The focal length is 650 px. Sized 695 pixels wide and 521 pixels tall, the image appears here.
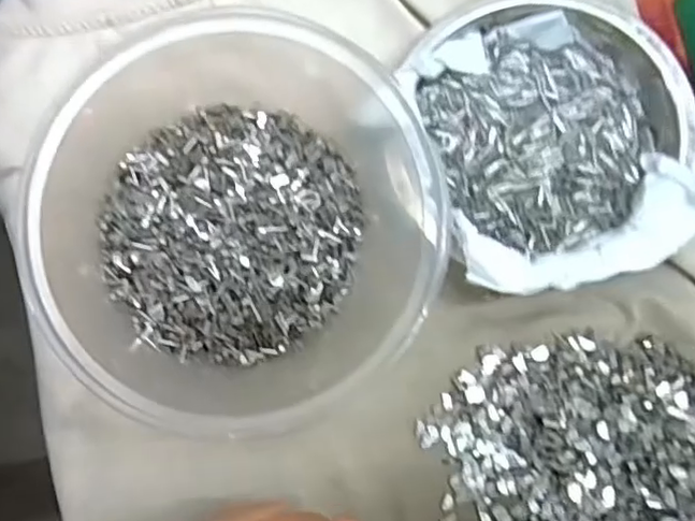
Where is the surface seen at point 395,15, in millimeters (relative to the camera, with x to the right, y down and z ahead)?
(20, -114, 309)

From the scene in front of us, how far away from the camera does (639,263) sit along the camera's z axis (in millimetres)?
277

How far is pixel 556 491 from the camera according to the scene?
0.944 ft

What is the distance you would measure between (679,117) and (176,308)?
0.719ft

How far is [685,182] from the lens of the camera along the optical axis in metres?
0.286

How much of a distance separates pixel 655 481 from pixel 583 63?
177mm

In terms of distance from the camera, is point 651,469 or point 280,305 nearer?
point 280,305

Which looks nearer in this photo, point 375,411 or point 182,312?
point 182,312

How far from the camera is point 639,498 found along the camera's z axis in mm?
289

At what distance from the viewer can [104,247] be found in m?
0.246

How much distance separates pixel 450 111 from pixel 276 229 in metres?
0.100

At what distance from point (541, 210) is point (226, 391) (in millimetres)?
158

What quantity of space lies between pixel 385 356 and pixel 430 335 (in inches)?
3.12

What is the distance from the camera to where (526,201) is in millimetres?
302

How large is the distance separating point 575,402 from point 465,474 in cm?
5.3

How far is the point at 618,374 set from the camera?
0.968 feet

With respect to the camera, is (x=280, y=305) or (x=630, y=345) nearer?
(x=280, y=305)

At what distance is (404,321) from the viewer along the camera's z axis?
0.714 ft

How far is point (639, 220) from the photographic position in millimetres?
286

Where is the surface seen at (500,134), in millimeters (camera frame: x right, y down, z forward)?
(64, -56, 303)

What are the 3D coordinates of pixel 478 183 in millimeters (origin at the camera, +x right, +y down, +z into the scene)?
(55, -34, 299)
